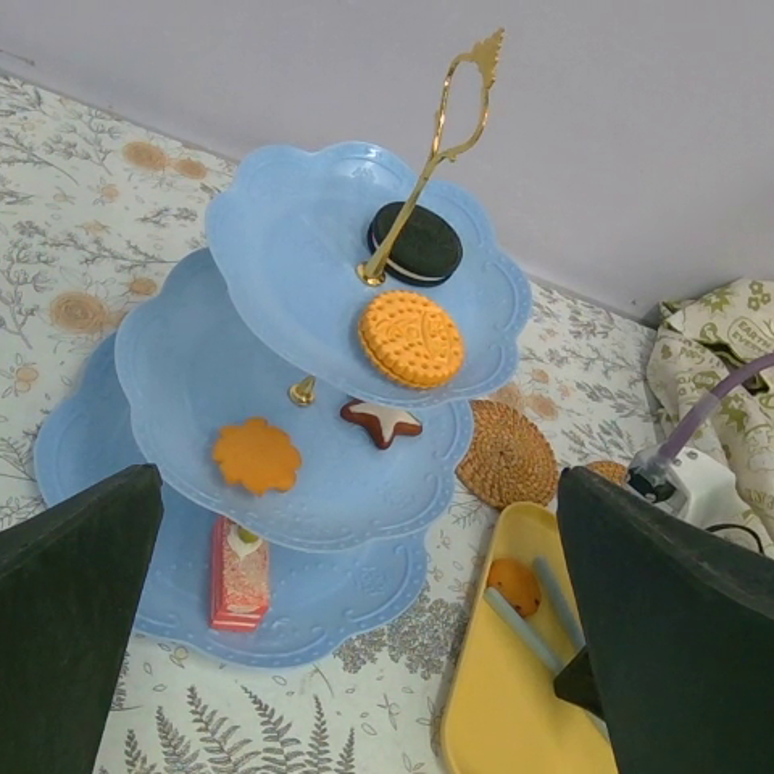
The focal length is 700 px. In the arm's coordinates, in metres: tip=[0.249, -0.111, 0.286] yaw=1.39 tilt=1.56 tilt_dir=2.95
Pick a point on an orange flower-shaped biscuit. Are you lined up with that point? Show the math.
Orange flower-shaped biscuit: at (255, 455)
Spot straight below the gripper: (156, 755)
Offset right in the picture ≈ 0.009 m
Offset up in the picture ≈ 0.113 m
Picture right, in the arm's axes = (cos(yaw), sin(yaw)) = (cos(1.39), sin(1.39)) = (0.180, 0.984)
Picture up, in the arm's axes = (-sin(yaw), cos(yaw)) = (-0.984, 0.180)
Move = offset right · picture right + offset up · picture up = 0.009 · (0.180, 0.984) + 0.113 · (-0.984, 0.180) = (-0.110, 0.029) m
Target = tip + move = (0.249, -0.111) + (-0.110, 0.029) = (0.139, -0.082) m
Distance to move = √((-0.110)² + 0.029²) = 0.114 m
Lined up (within 0.02 m)? 0.114 ≥ 0.02, so no
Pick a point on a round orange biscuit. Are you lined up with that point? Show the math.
Round orange biscuit: at (408, 331)
Spot straight below the gripper: (156, 755)
Offset right in the picture ≈ 0.050 m
Offset up in the picture ≈ 0.129 m
Picture right, in the arm's axes = (cos(yaw), sin(yaw)) = (cos(1.39), sin(1.39)) = (0.180, 0.984)
Picture up, in the arm's axes = (-sin(yaw), cos(yaw)) = (-0.984, 0.180)
Move = offset right · picture right + offset up · picture up = 0.050 · (0.180, 0.984) + 0.129 · (-0.984, 0.180) = (-0.118, 0.072) m
Target = tip + move = (0.249, -0.111) + (-0.118, 0.072) = (0.131, -0.039) m
Distance to move = √((-0.118)² + 0.072²) = 0.138 m
Lined up (within 0.02 m)? 0.138 ≥ 0.02, so no
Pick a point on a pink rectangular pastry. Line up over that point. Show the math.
Pink rectangular pastry: at (241, 595)
Spot straight below the gripper: (156, 755)
Offset right in the picture ≈ 0.025 m
Offset up in the picture ≈ 0.074 m
Picture right, in the arm's axes = (cos(yaw), sin(yaw)) = (cos(1.39), sin(1.39)) = (0.180, 0.984)
Picture up, in the arm's axes = (-sin(yaw), cos(yaw)) = (-0.984, 0.180)
Move = offset right · picture right + offset up · picture up = 0.025 · (0.180, 0.984) + 0.074 · (-0.984, 0.180) = (-0.068, 0.038) m
Target = tip + move = (0.249, -0.111) + (-0.068, 0.038) = (0.181, -0.073) m
Distance to move = √((-0.068)² + 0.038²) = 0.078 m
Lined up before moving (within 0.02 m)? 0.078 ≥ 0.02, so no
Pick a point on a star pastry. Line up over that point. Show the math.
Star pastry: at (384, 431)
Spot straight below the gripper: (156, 755)
Offset right in the picture ≈ 0.081 m
Offset up in the picture ≈ 0.152 m
Picture right, in the arm's axes = (cos(yaw), sin(yaw)) = (cos(1.39), sin(1.39)) = (0.180, 0.984)
Picture up, in the arm's axes = (-sin(yaw), cos(yaw)) = (-0.984, 0.180)
Move = offset right · picture right + offset up · picture up = 0.081 · (0.180, 0.984) + 0.152 · (-0.984, 0.180) = (-0.135, 0.107) m
Target = tip + move = (0.249, -0.111) + (-0.135, 0.107) = (0.114, -0.004) m
Distance to move = √((-0.135)² + 0.107²) = 0.172 m
Lined up before moving (within 0.02 m)? 0.172 ≥ 0.02, so no
